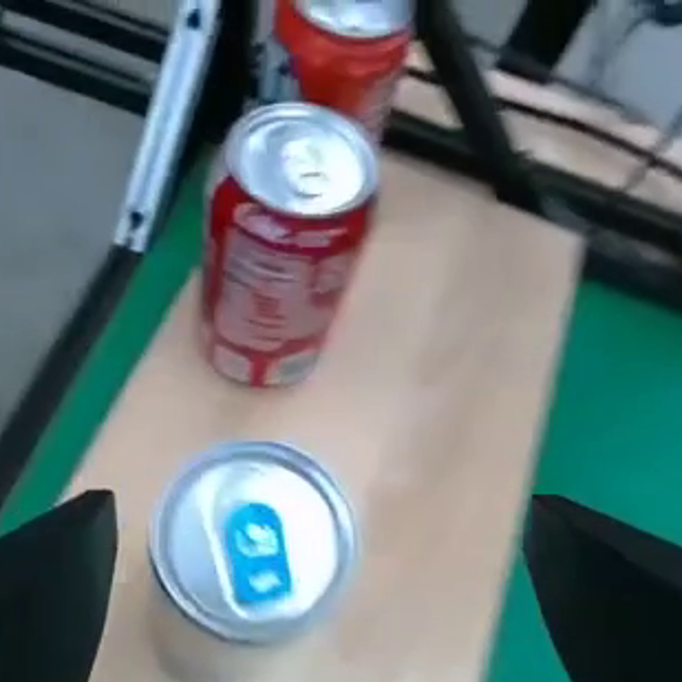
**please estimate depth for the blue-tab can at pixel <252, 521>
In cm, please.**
The depth is 18.3cm.

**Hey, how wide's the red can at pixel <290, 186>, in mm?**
I'd put it at 55mm.

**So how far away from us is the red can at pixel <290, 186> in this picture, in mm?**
Roughly 242mm from the viewpoint.

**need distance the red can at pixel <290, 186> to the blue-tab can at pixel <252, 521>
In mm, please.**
My estimate is 120mm.

